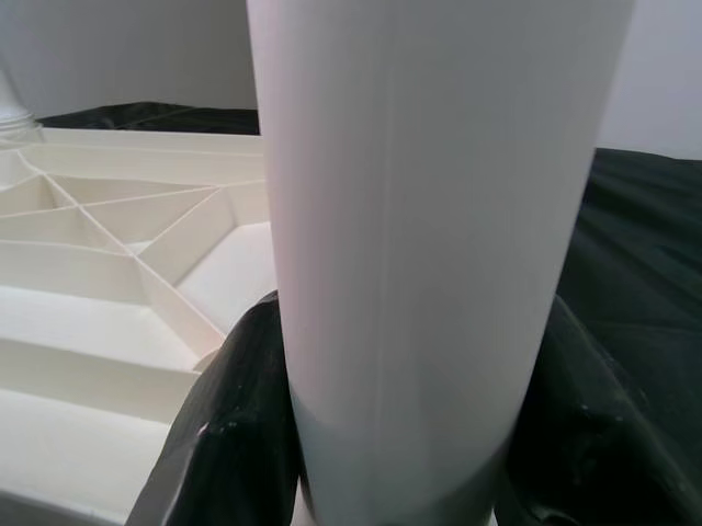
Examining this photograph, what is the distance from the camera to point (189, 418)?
2.23 inches

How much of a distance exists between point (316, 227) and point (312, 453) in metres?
0.033

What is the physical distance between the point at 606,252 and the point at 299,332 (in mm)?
262

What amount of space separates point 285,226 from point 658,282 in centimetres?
25.4

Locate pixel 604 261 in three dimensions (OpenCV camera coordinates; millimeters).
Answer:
(145, 2, 256)

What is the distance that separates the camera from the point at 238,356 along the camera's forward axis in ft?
0.201

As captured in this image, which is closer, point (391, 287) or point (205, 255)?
point (391, 287)

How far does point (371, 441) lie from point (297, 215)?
0.030 metres

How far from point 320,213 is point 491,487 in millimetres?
48

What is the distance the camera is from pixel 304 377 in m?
0.058

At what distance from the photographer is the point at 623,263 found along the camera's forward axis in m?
0.255

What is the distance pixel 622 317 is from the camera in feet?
0.704

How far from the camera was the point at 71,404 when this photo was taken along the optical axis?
0.559 feet

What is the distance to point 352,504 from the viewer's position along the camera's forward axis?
63mm

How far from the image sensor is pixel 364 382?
2.14 inches

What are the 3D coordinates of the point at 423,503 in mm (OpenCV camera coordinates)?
(10, 34, 61)

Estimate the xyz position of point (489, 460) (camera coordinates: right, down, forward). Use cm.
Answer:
(1.9, 2.8, 6.1)

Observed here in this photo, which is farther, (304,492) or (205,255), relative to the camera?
(205,255)

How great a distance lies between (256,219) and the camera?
0.282 m
